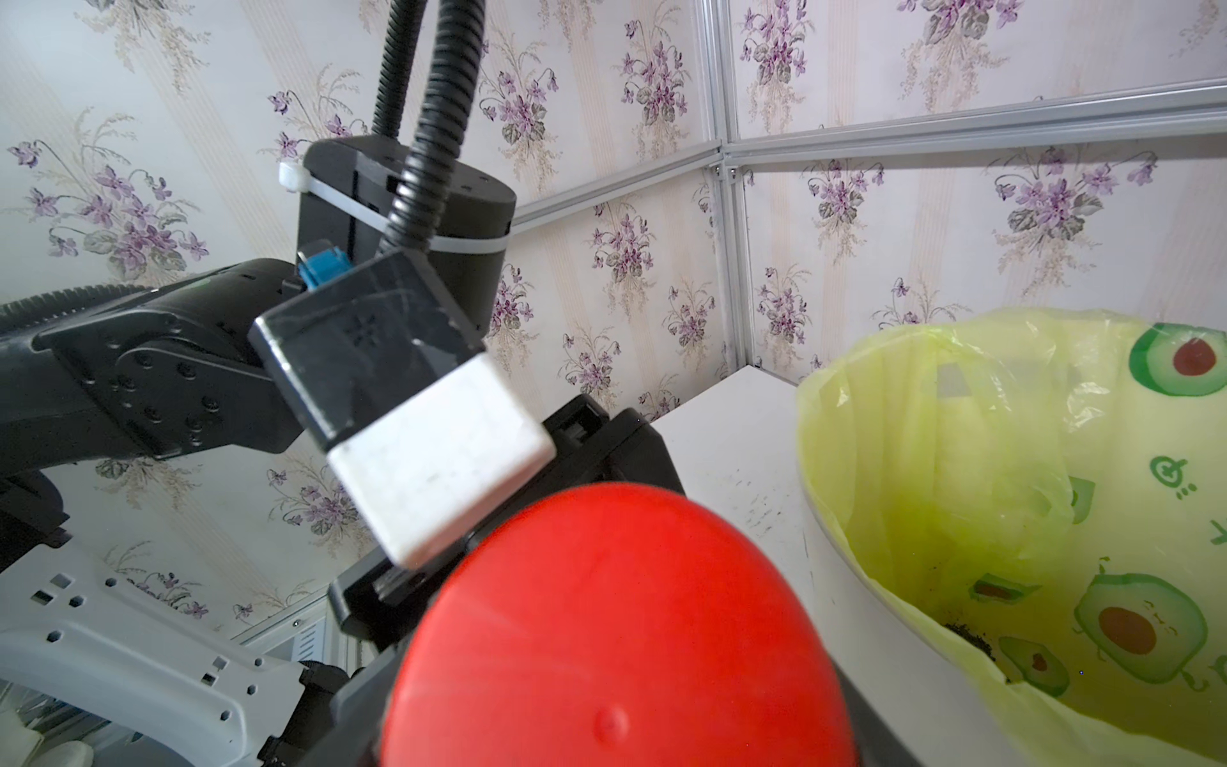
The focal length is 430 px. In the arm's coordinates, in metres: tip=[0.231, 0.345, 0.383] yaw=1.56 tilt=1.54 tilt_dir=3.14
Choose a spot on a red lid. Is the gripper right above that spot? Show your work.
Red lid: at (581, 632)
Spot straight below the gripper: (620, 626)
Gap right in the image ≈ 0.003 m
Gap up in the image ≈ -0.023 m
Image right, in the arm's axes = (cos(yaw), sin(yaw)) = (cos(1.56), sin(1.56)) = (0.011, 1.000)
Image up, in the arm's axes = (-sin(yaw), cos(yaw)) = (-1.000, 0.011)
Move = gap right · image right + gap up · image up = 0.003 · (0.011, 1.000) + (-0.023) · (-1.000, 0.011) = (0.023, 0.003) m
New position = tip + move = (0.231, 0.345) + (0.023, 0.003) = (0.254, 0.348) m
Distance to move = √(0.023² + 0.003²) = 0.023 m
Lined up (within 0.02 m)? 0.023 ≥ 0.02, so no
